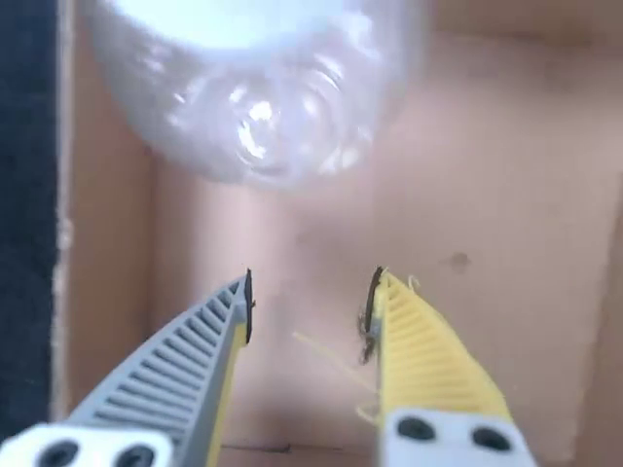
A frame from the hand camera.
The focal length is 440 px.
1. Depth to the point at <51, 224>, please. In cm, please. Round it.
About 15 cm.
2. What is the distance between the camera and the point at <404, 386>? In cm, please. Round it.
It's about 9 cm away.
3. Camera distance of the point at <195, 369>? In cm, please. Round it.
I'd estimate 9 cm.
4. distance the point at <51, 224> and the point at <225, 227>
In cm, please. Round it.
Around 6 cm, point to point.
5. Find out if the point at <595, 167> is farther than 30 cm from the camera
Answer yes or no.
No
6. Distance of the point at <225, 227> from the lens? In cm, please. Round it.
15 cm or so.
